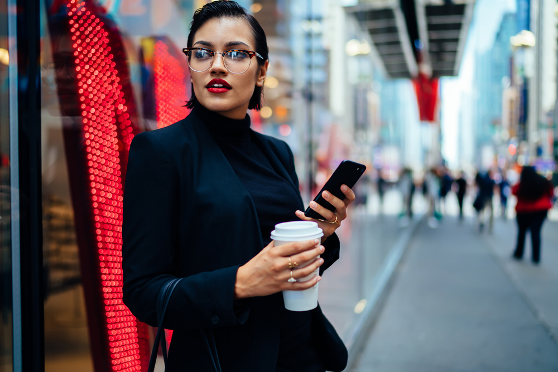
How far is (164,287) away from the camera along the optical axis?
38.4 inches

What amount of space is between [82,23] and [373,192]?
632 cm

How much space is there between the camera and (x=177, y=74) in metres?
1.99

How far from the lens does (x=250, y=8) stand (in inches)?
110

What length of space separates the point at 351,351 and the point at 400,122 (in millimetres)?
11024

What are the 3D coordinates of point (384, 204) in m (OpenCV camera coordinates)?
(2.08, 0.37, 8.53)

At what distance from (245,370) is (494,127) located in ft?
185

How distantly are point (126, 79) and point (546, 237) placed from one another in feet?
40.0

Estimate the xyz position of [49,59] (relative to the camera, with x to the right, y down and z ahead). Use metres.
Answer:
(-0.70, -0.39, 1.33)

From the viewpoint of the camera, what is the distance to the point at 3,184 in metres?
1.20

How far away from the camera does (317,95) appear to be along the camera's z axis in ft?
14.0

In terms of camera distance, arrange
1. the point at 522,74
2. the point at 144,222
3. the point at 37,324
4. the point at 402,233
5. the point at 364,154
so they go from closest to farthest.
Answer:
the point at 144,222 < the point at 37,324 < the point at 364,154 < the point at 402,233 < the point at 522,74

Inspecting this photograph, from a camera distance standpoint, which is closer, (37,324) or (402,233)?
(37,324)

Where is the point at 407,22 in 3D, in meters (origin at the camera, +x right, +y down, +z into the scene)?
(3.18, -4.05, 10.71)

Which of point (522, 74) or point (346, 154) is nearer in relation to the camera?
point (346, 154)

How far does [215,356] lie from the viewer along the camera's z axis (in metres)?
1.07

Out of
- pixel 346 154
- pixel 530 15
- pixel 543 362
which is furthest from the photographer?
pixel 530 15

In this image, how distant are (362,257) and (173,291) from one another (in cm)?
454

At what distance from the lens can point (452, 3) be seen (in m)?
8.90

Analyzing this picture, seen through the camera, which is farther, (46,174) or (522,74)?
(522,74)

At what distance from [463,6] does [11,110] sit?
979 centimetres

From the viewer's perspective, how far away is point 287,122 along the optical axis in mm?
3529

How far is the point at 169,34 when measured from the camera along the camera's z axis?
2113 mm
